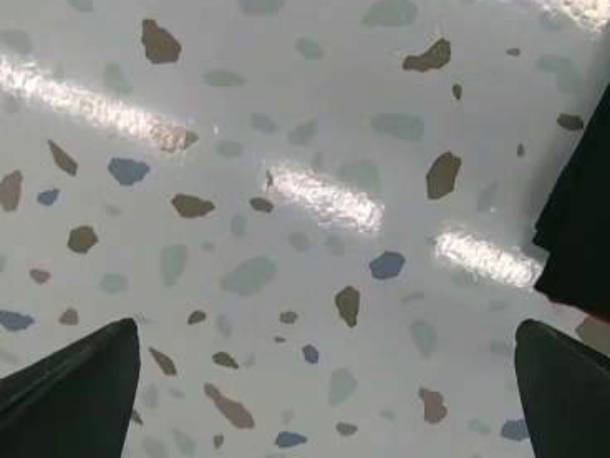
Prompt: Estimate the real-world distance between the surface at (431, 423) and the surface at (479, 206). [inches]
Response: 4.2 in

Prompt: Tell me the distance from the camera to the surface at (322, 319). [inches]
Response: 11.7 in

Prompt: depth of the surface at (597, 135)
[inches]
Response: 9.2 in

